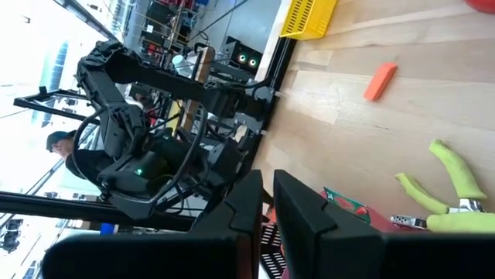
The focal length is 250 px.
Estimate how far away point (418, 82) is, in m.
0.327
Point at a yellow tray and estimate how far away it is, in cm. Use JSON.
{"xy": [312, 18], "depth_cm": 51.6}
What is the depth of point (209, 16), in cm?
591.4
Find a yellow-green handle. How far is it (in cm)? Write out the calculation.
Pixel: (468, 191)
Opposite edges: (436, 140), (473, 198)
Span in pixels = √((473 - 436)² + (198 - 140)²) = 69 px
Physical span ≈ 7.1 cm
Distance from the camera = focal length · physical span / span in pixels = 250 · 7.1 / 69 = 25.7 cm
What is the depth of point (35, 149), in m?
3.760
